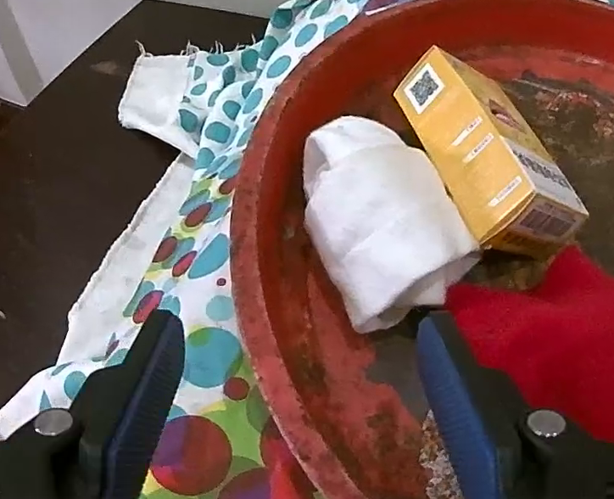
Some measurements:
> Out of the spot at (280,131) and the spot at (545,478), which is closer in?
The spot at (545,478).
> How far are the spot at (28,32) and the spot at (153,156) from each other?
~59.9 cm.
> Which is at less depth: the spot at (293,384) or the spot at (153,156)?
The spot at (293,384).
